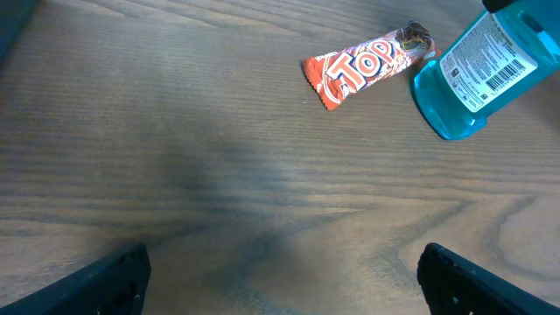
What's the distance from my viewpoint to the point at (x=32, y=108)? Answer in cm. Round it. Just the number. 18
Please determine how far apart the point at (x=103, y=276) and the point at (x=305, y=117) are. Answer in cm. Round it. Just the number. 19
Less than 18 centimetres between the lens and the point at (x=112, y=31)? nope
